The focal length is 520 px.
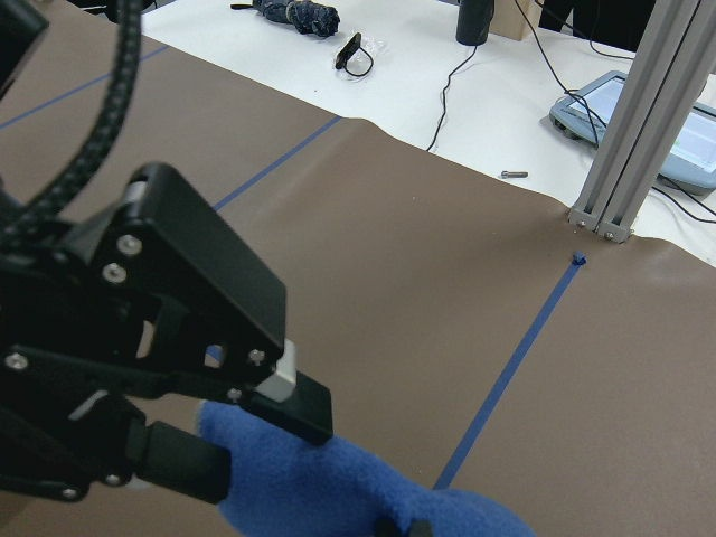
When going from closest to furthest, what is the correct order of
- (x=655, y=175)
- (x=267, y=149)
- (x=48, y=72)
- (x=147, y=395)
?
(x=147, y=395) → (x=655, y=175) → (x=267, y=149) → (x=48, y=72)

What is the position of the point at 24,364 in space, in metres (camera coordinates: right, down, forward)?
(-0.096, 0.028, 0.148)

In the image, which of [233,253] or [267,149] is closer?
[233,253]

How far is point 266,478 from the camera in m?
0.199

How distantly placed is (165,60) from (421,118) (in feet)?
1.538

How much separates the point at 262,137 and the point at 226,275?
0.635 meters

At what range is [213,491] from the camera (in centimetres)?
19.6

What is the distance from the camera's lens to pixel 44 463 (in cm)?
16.7

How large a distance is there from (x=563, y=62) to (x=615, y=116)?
684 mm

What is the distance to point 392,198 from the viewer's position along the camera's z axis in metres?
0.658

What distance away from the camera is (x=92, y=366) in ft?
0.498

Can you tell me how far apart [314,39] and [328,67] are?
0.136 metres

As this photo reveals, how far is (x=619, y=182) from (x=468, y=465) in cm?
33.5

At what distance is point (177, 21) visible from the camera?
1.255m

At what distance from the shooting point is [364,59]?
111.9cm

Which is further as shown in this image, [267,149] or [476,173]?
[267,149]

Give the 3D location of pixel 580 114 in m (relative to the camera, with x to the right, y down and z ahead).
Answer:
(0.388, -0.267, 0.908)

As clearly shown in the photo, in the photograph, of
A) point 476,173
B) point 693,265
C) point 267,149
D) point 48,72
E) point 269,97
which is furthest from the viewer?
point 48,72

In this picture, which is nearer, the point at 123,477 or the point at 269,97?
the point at 123,477

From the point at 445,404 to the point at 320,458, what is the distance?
0.293 meters

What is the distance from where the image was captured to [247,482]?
202 millimetres

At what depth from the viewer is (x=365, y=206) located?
64.9 cm

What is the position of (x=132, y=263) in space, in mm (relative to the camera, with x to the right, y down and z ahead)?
(-60, -1, 137)
